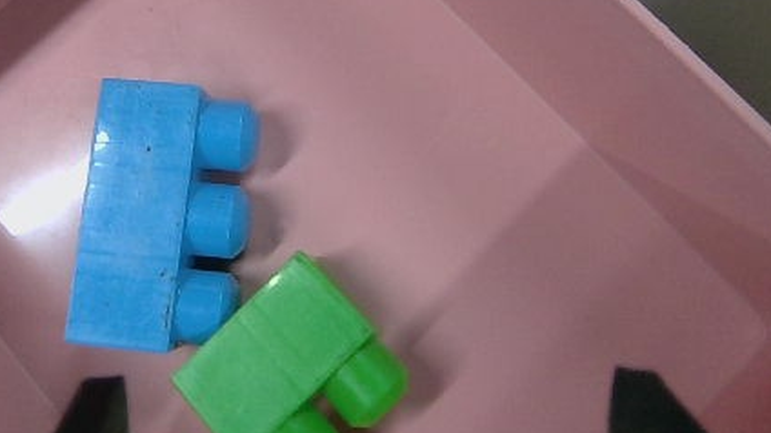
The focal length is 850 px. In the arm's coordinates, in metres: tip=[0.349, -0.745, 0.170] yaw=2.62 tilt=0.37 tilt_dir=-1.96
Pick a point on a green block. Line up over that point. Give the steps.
Green block: at (295, 342)
Going straight down, the gripper lands at: (361, 360)
Gap right in the picture ≈ -0.022 m
Gap up in the picture ≈ 0.007 m
Picture right, in the arm's axes = (cos(yaw), sin(yaw)) = (cos(2.62), sin(2.62)) = (-0.867, 0.498)
Picture up, in the arm's axes = (-sin(yaw), cos(yaw)) = (-0.498, -0.867)
Move = gap right × picture right + gap up × picture up = -0.022 × (-0.867, 0.498) + 0.007 × (-0.498, -0.867) = (0.016, -0.017) m
New position = tip + move = (0.349, -0.745) + (0.016, -0.017) = (0.365, -0.762) m
Length of the move = √(0.016² + (-0.017)²) = 0.023 m
Lined up before moving (within 0.02 m)? 0.023 ≥ 0.02, so no
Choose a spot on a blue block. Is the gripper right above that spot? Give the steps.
Blue block: at (155, 215)
Going straight down, the gripper lands at: (361, 360)
Gap right in the picture ≈ -0.072 m
Gap up in the picture ≈ 0.051 m
Picture right, in the arm's axes = (cos(yaw), sin(yaw)) = (cos(2.62), sin(2.62)) = (-0.867, 0.498)
Picture up, in the arm's axes = (-sin(yaw), cos(yaw)) = (-0.498, -0.867)
Move = gap right × picture right + gap up × picture up = -0.072 × (-0.867, 0.498) + 0.051 × (-0.498, -0.867) = (0.037, -0.080) m
New position = tip + move = (0.349, -0.745) + (0.037, -0.080) = (0.386, -0.825) m
Length of the move = √(0.037² + (-0.080)²) = 0.088 m
Lined up (within 0.02 m)? 0.088 ≥ 0.02, so no
